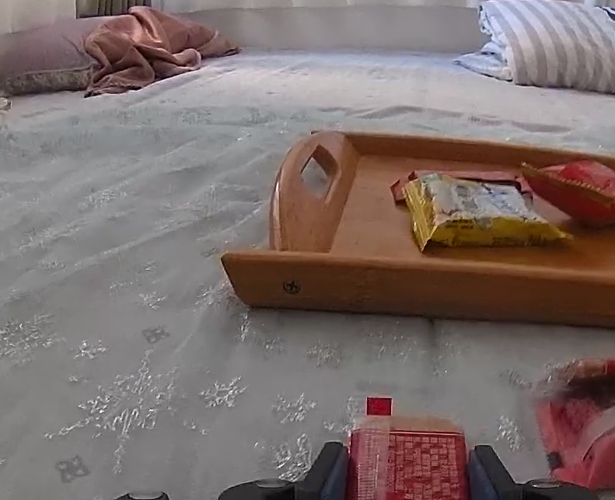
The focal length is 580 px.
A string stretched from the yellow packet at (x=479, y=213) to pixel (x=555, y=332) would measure nine centimetres.
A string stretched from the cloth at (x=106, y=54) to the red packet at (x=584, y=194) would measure one hundred two centimetres.
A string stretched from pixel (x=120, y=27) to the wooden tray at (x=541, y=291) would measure one hundred twenty-seven centimetres.
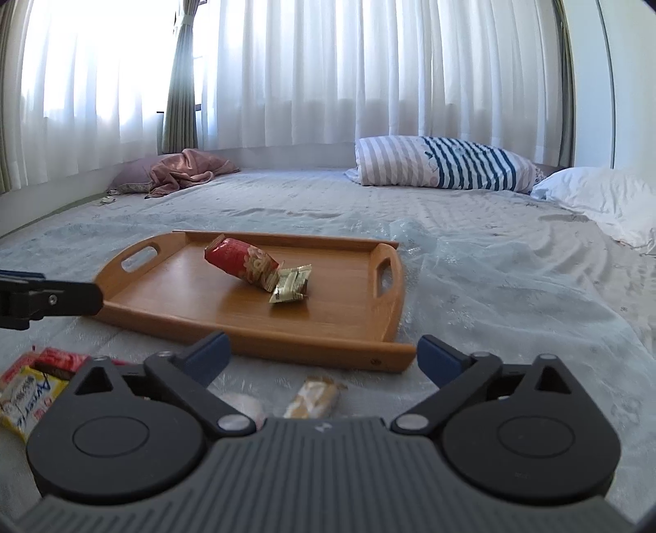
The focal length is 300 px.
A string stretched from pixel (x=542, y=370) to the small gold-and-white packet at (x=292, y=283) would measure twenty-seven centimetres.
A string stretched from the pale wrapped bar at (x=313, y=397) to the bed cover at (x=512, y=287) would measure twenty-eight centimetres.
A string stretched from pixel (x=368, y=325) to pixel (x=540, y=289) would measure twenty-three centimetres.
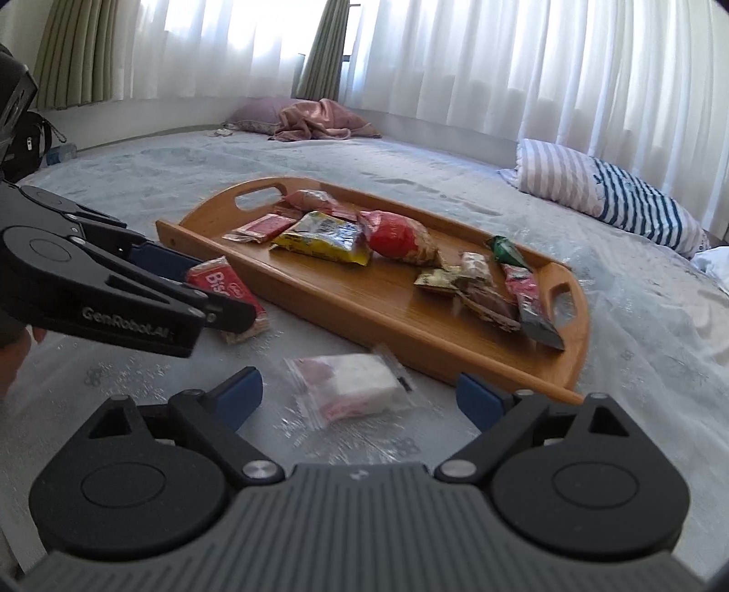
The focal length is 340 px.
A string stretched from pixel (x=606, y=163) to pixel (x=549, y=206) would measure fifty-seven centimetres.
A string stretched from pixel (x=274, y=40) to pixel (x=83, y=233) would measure one hundred fifty-three centimetres.
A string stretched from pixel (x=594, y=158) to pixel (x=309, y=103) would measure one hundred twenty-one centimetres.
